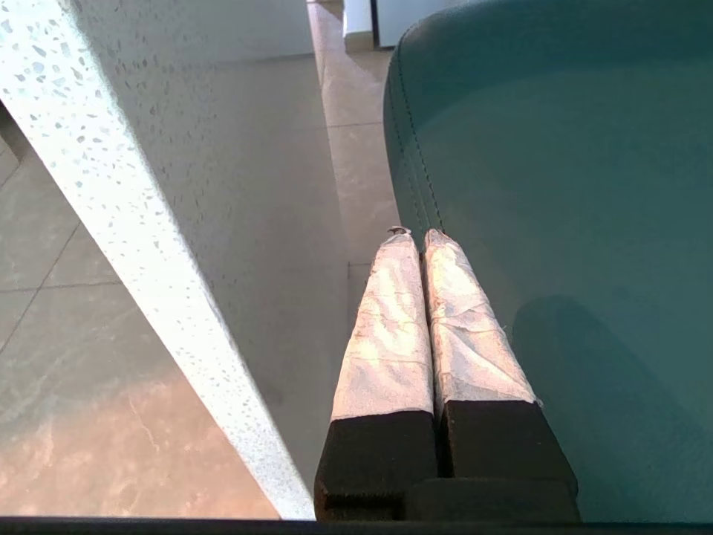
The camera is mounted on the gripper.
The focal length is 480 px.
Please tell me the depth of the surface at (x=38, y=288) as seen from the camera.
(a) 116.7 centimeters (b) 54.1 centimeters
a
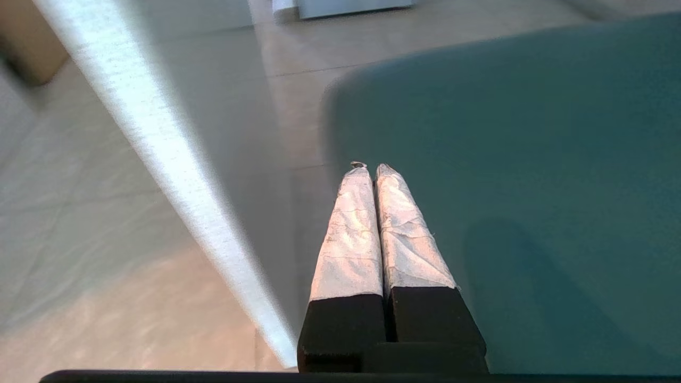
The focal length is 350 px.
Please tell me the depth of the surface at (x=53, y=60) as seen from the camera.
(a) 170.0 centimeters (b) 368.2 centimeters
a
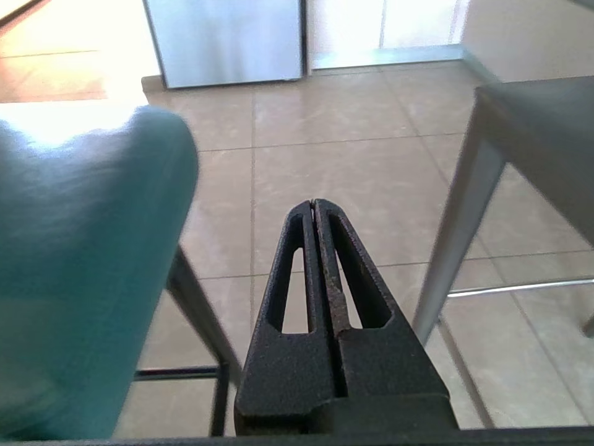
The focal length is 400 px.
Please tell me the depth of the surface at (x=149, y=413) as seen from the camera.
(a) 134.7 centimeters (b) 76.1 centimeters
b
